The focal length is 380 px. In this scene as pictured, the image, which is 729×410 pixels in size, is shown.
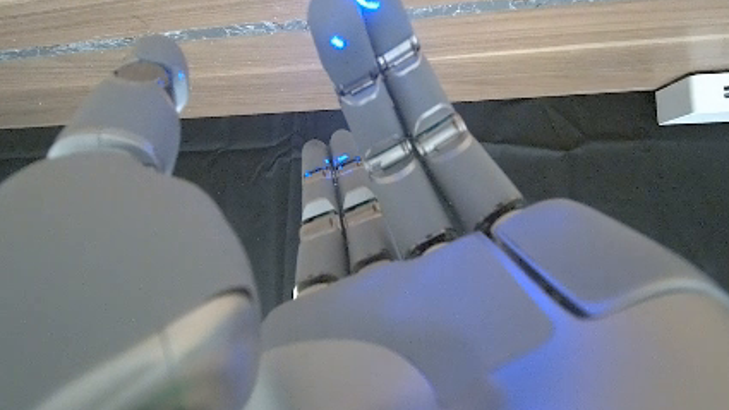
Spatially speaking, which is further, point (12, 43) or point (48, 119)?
point (48, 119)

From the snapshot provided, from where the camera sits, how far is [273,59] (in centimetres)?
38.0

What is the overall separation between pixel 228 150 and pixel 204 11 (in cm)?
31.9

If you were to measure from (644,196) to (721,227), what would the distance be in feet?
0.31

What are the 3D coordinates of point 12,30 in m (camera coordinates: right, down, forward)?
(-0.294, -0.135, 0.309)

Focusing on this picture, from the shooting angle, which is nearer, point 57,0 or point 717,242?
point 57,0

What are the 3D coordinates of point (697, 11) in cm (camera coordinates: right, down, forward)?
(27.0, -14.5, 30.3)

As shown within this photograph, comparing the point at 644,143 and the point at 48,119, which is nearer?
the point at 644,143

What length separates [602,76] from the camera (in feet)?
1.48

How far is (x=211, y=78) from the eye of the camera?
430 mm

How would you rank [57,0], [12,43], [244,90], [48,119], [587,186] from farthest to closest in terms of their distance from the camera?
[48,119] > [587,186] > [244,90] > [12,43] > [57,0]

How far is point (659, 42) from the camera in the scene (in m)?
0.36

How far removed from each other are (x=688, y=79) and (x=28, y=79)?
0.76 m

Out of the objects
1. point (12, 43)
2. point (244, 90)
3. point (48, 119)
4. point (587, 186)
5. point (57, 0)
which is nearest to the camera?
point (57, 0)

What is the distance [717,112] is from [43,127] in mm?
985

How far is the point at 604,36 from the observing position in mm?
344

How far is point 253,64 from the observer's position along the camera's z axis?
1.288ft

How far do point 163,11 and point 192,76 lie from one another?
141mm

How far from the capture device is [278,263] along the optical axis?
0.56 metres

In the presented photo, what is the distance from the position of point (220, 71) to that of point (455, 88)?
0.923 feet

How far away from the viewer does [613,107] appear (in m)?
0.52

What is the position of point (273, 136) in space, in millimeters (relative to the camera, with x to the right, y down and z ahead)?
(-139, -97, 578)

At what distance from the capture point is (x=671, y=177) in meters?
0.51
